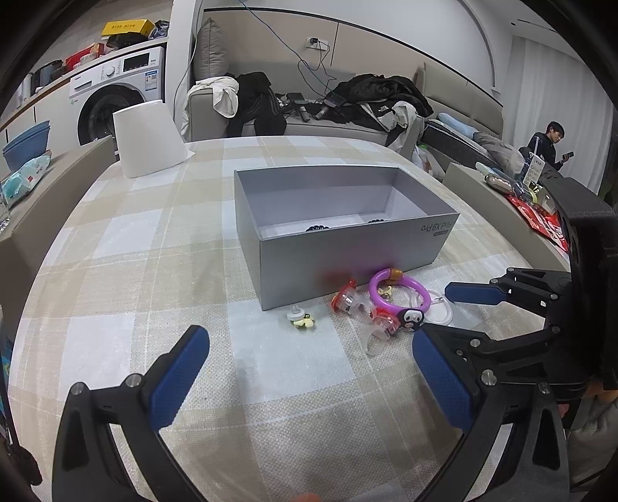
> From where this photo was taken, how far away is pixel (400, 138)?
about 121.2 cm
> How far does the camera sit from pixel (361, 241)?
about 14.9 cm
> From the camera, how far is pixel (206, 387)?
about 11.7 cm
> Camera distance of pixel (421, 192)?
about 22.3 cm
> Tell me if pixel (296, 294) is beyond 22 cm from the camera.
no
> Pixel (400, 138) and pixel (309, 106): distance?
about 56.9 cm
